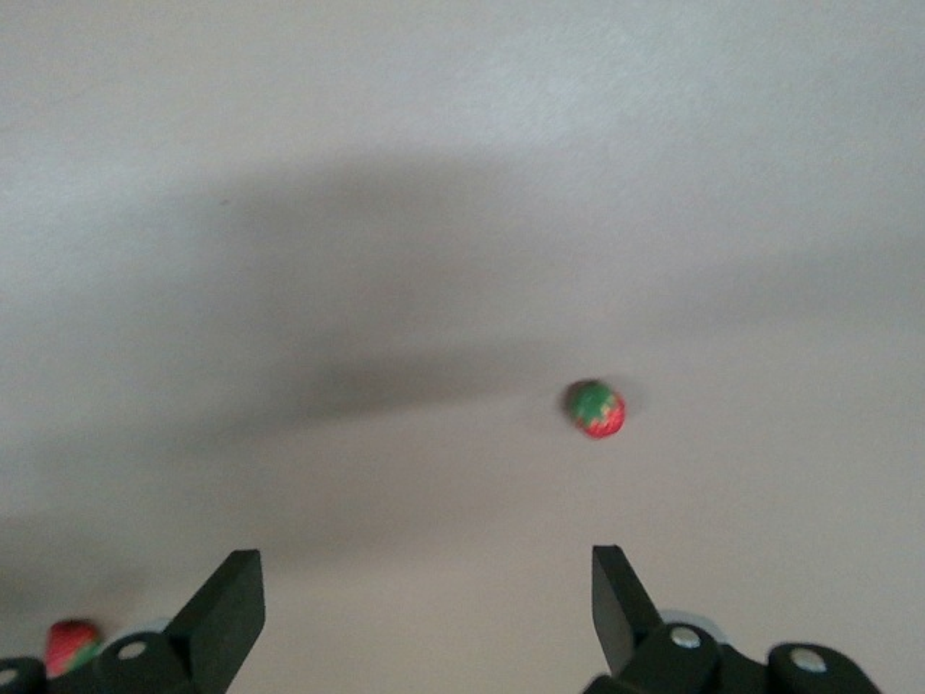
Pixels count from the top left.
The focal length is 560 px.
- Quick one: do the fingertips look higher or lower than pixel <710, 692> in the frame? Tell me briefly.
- The fingertips are higher in the frame.
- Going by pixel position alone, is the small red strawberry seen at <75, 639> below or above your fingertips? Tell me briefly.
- The small red strawberry seen at <75, 639> appears below the fingertips in the image.
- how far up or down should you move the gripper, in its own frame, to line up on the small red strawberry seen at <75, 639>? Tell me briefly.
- Shift 17.1 centimeters down to line up.
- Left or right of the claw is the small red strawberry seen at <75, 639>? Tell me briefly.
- Left!
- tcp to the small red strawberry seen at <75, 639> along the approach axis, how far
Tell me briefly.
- About 21.2 centimeters, forward only.
